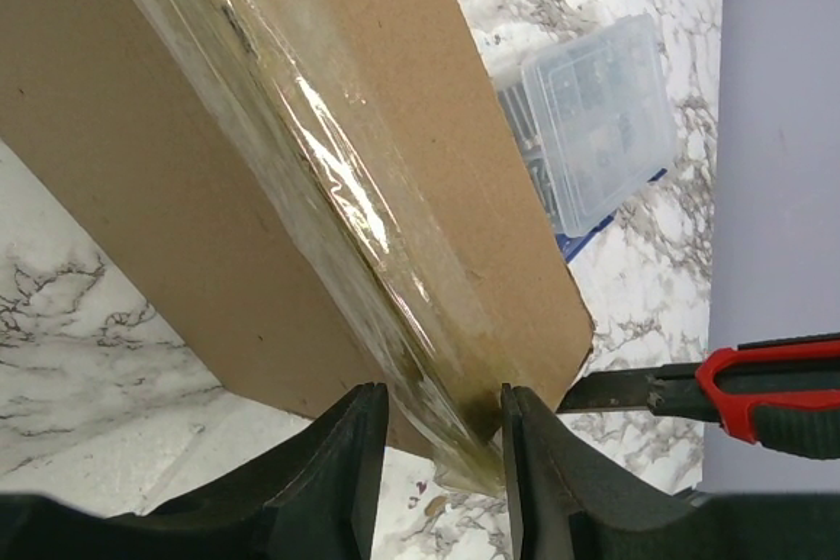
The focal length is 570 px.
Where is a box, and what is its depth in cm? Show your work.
Location: (585, 102)
Edge pixels: (568, 42), (629, 194)
Size in pixels = √((629 − 568)² + (194 − 42)²) = 164 px
Real size ≈ 13.6 cm
Distance = focal length × real size / size in pixels = 570 × 13.6 / 164 = 47.3 cm
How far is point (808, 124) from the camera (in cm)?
71.1
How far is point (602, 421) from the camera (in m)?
0.560
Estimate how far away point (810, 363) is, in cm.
14.7
